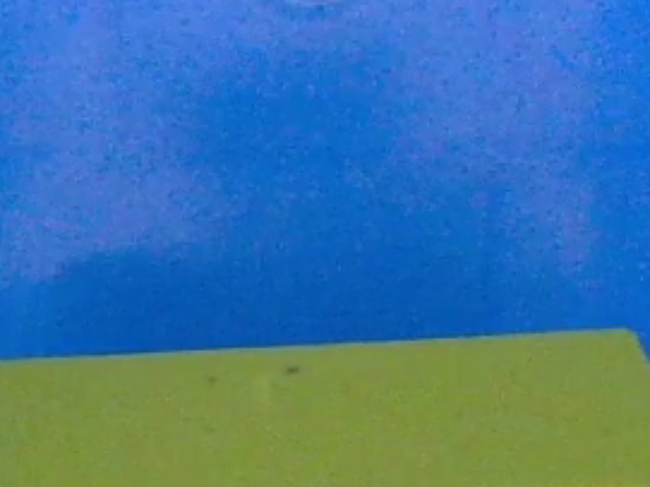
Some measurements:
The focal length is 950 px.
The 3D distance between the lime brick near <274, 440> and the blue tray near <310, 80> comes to 2.0 inches.
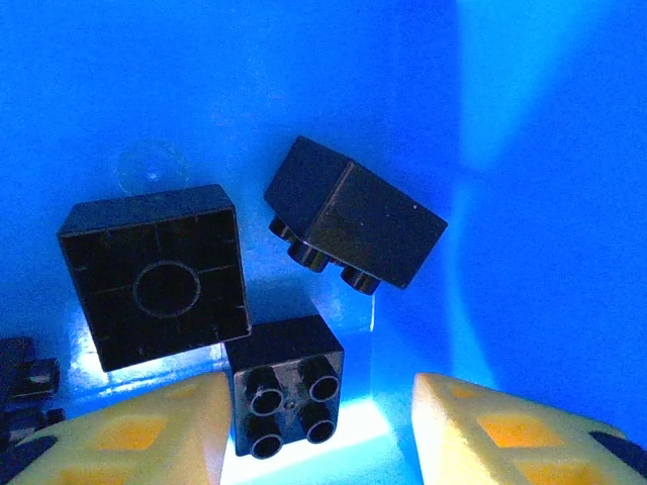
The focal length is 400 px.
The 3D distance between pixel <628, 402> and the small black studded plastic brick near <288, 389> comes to 2.9 inches.
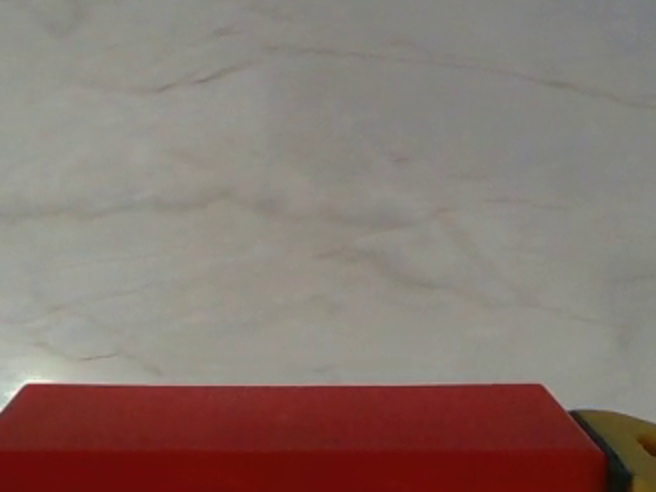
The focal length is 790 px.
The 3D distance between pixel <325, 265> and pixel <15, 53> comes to 3.4 inches.
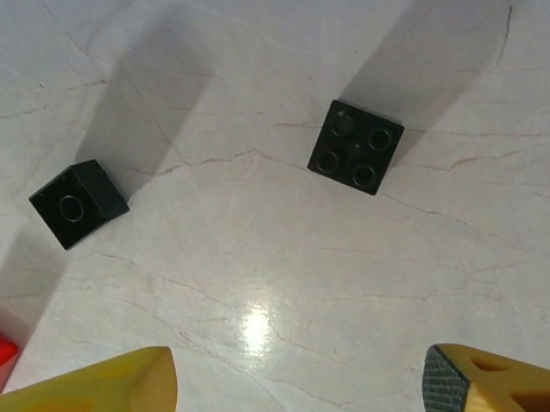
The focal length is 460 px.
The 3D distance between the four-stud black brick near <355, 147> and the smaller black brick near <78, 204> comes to 5.3 inches.
